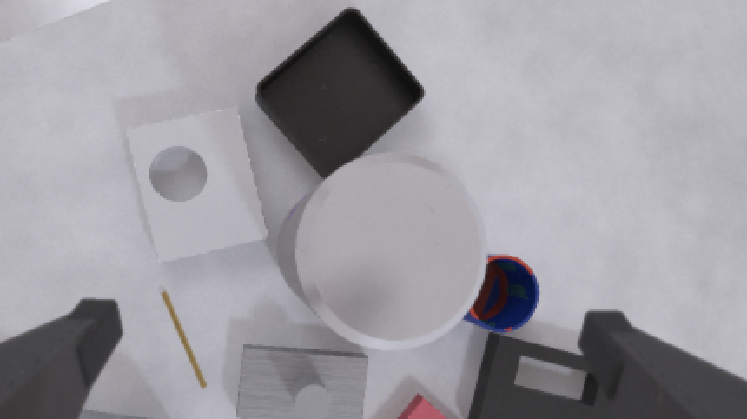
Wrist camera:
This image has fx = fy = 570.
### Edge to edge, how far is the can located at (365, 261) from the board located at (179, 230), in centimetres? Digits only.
0.5

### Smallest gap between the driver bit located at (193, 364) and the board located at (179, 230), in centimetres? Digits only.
1.4

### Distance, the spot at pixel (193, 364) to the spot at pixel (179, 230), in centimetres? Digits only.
6.9

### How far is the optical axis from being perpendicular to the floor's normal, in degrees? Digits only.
77

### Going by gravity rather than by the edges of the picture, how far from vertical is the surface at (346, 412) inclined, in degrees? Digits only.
90

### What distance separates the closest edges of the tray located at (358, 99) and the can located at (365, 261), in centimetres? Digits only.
0.5

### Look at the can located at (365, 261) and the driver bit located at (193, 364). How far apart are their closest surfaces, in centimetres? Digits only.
5.7

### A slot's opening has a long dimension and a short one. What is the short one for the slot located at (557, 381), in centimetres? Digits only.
1.8

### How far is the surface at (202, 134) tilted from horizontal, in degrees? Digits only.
0

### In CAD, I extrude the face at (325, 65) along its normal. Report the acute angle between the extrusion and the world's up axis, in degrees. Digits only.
0

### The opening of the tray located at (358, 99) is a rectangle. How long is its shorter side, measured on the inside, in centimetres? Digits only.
5.7

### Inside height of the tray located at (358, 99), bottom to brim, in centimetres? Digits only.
1.5

